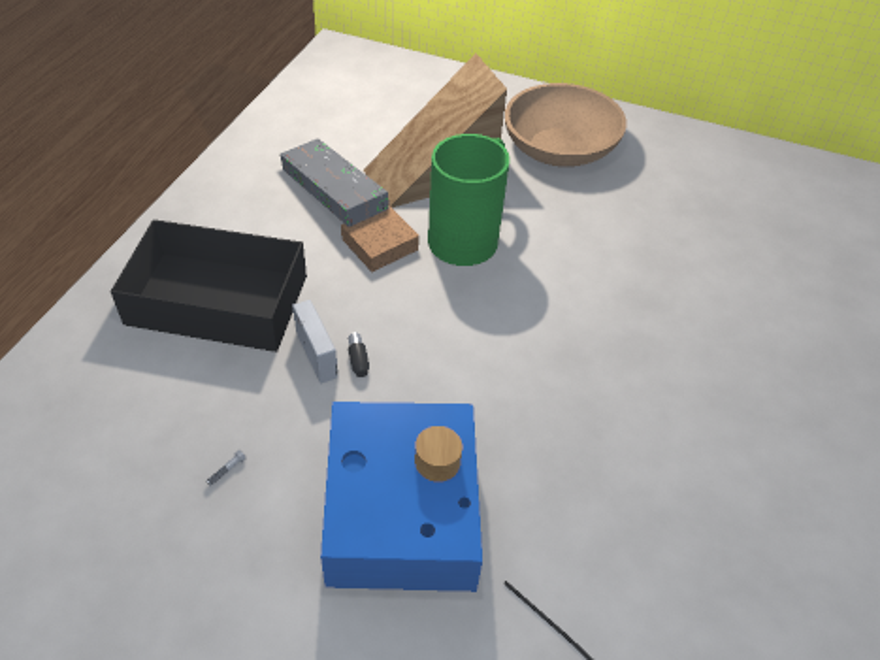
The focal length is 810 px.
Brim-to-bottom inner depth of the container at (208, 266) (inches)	1.7
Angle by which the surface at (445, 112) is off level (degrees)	42
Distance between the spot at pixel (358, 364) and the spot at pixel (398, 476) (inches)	5.3
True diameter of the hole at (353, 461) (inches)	0.7
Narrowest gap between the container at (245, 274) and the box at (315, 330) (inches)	0.4
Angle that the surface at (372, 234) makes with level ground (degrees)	0
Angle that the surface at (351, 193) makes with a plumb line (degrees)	81
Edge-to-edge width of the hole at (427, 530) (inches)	0.4
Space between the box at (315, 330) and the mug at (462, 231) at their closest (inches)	5.6
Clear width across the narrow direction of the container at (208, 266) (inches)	3.5
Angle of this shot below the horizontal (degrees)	50
